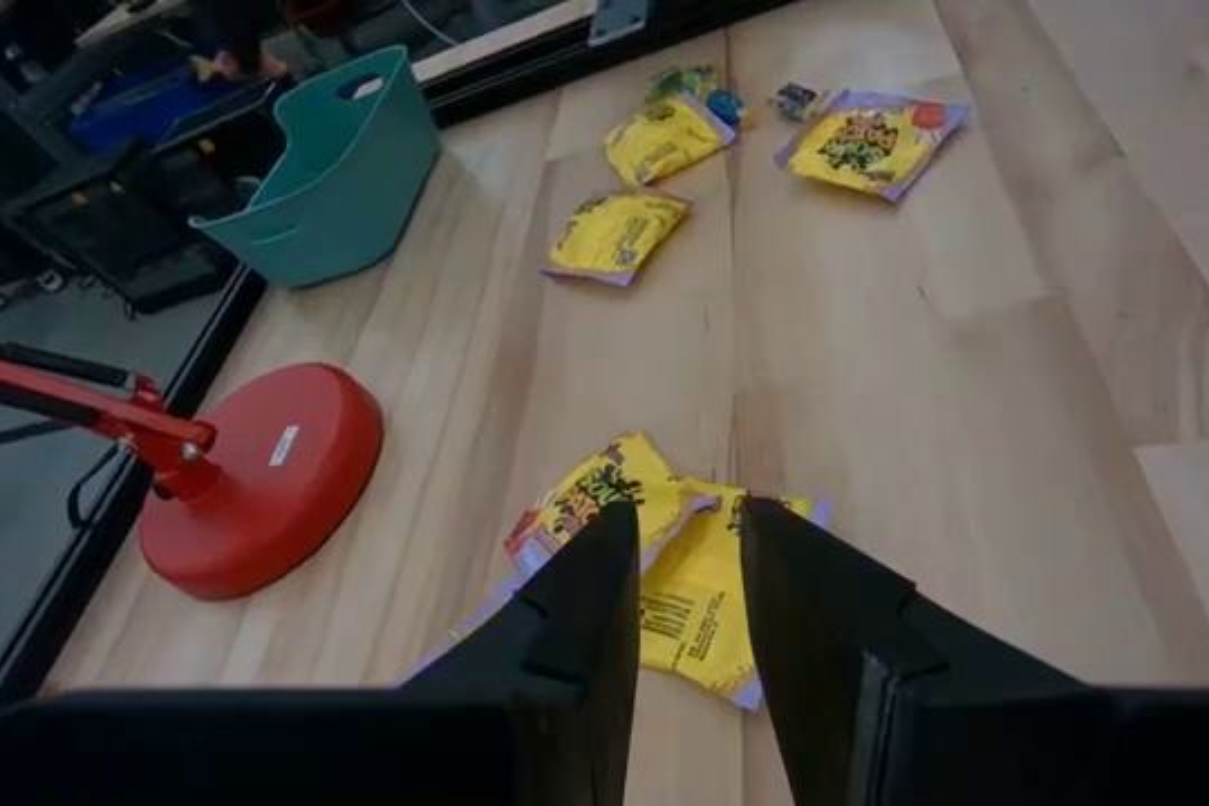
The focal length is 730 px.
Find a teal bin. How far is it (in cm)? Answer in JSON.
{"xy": [323, 220], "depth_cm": 50.3}
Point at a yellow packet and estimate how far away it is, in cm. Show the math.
Location: (677, 133)
Edges: (609, 162), (712, 115)
Apparent size = sqrt((712 - 609)^2 + (162 - 115)^2) = 113 px
Physical size ≈ 7.5 cm
Distance from the camera = focal length * physical size / apparent size = 730 * 7.5 / 113 = 48.5 cm
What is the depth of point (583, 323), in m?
0.403
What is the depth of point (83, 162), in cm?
256.5
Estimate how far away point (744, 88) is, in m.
0.494
